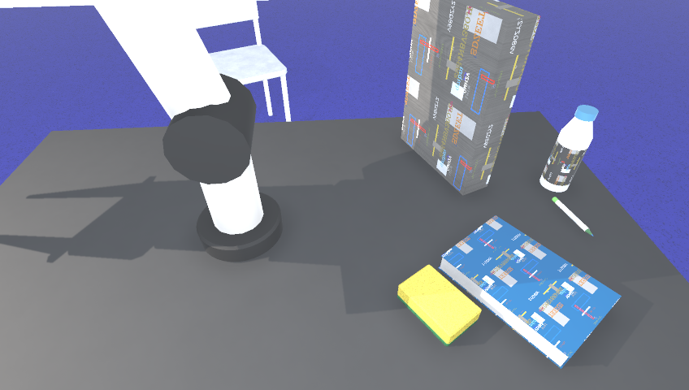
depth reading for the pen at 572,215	63.7 centimetres
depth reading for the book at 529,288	50.8 centimetres
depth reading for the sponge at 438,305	49.0 centimetres
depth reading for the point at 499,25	50.2 centimetres
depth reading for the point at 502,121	60.6 centimetres
